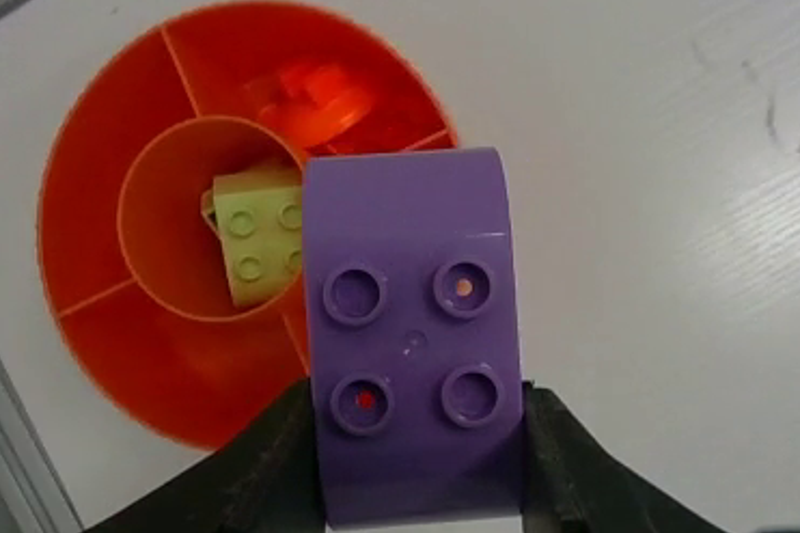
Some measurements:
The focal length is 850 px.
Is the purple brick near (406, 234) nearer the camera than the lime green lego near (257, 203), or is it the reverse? the purple brick
